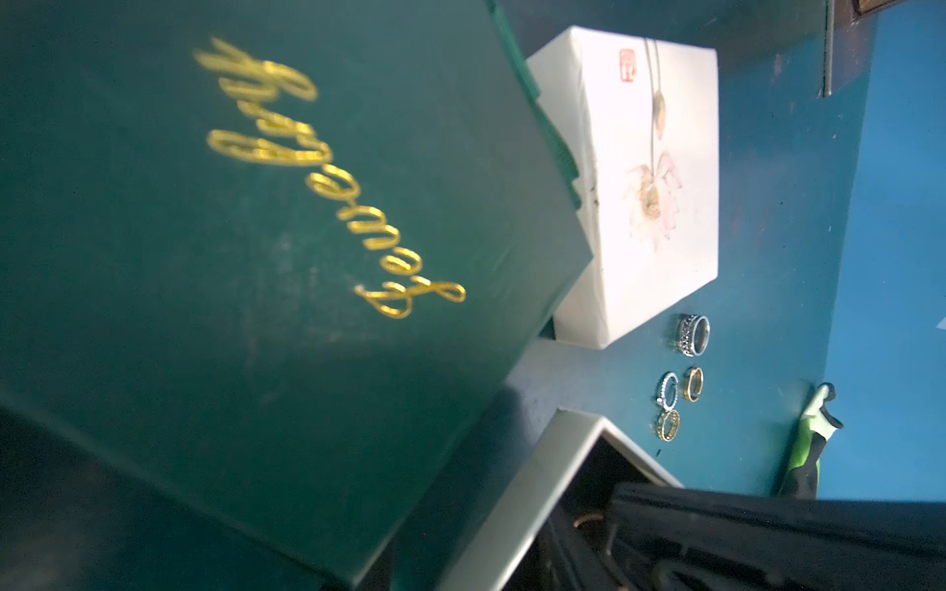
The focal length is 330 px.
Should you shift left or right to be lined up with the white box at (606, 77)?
The white box at (606, 77)? right.
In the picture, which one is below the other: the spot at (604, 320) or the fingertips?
In the picture, the fingertips are below the spot at (604, 320).
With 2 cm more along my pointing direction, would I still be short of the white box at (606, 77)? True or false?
true
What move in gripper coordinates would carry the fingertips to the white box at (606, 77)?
Go 3.8 cm right, 10.1 cm up and 4.6 cm forward.
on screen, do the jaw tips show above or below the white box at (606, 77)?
In the image, the jaw tips are below the white box at (606, 77).
